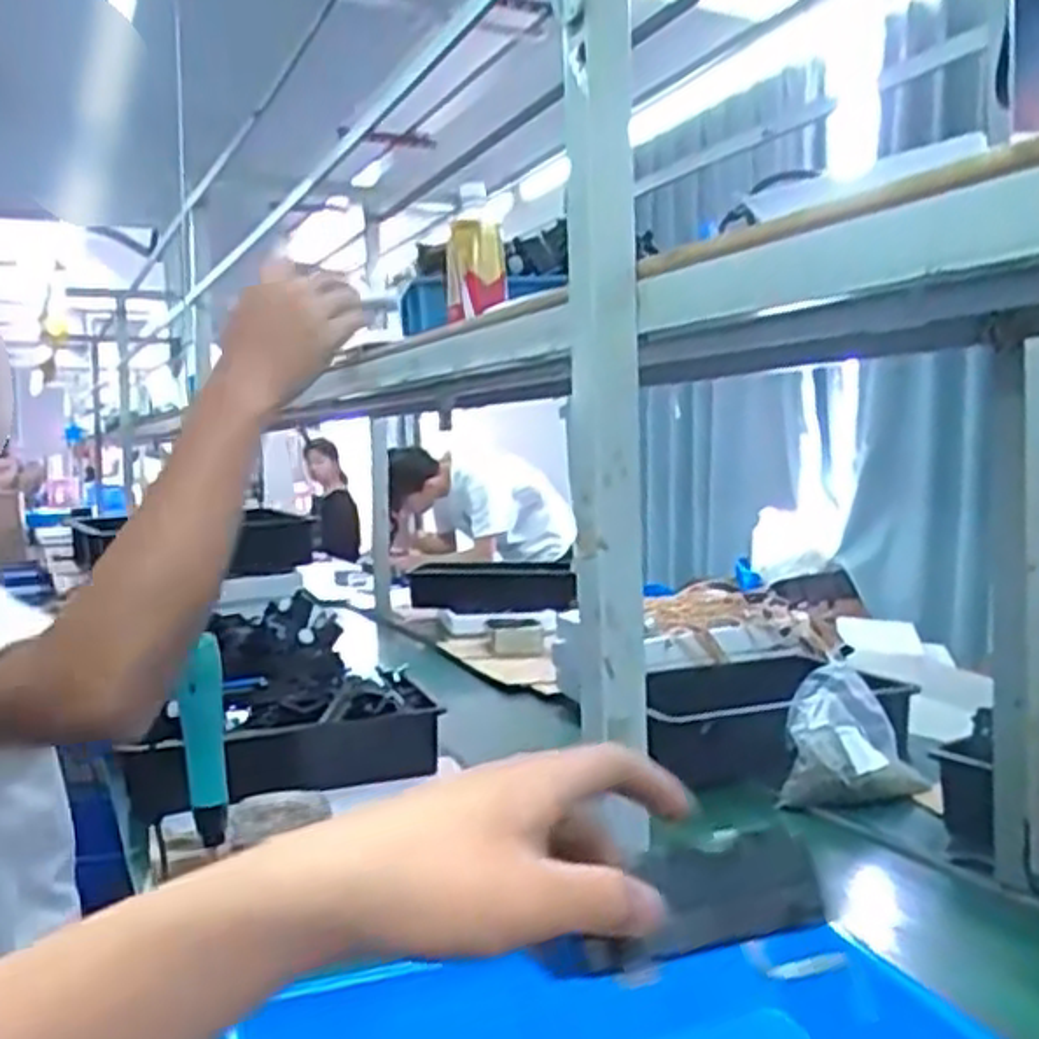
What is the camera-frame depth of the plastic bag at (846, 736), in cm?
129.8
